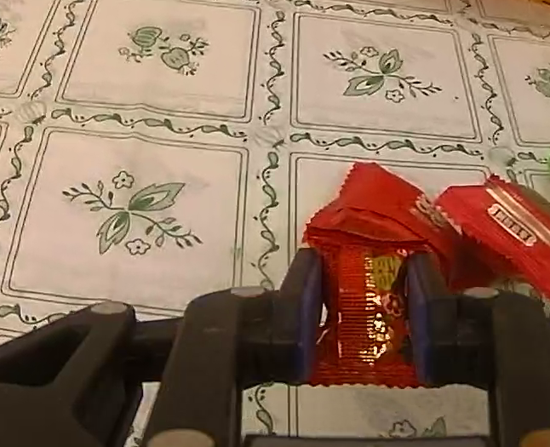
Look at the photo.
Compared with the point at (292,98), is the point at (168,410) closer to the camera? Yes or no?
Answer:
Yes
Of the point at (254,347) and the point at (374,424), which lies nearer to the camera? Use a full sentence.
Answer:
Of the point at (254,347) and the point at (374,424), the one in front from the camera's view is the point at (254,347).
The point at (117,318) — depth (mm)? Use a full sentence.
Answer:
The distance from the camera to the point at (117,318) is 98 millimeters.
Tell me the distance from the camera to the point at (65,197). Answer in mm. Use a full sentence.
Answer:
The camera depth at the point at (65,197) is 228 millimeters.
